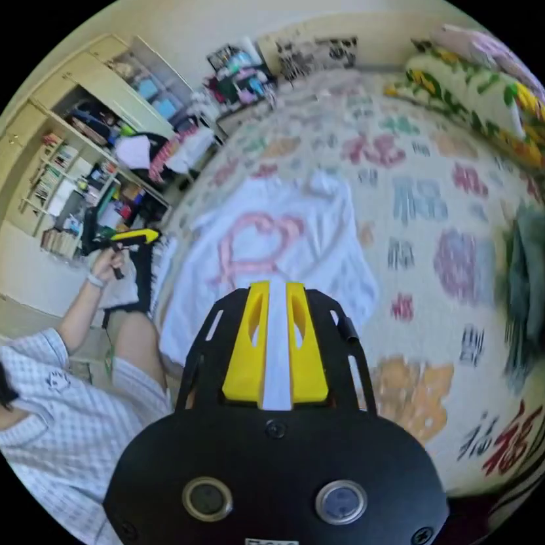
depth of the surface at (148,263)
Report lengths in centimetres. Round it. 63 cm
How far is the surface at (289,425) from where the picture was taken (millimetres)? 42 mm
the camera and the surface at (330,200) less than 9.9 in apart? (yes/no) no
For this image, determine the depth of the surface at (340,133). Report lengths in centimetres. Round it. 54 cm
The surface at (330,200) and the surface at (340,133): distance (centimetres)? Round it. 36 cm
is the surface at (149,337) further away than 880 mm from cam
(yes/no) no
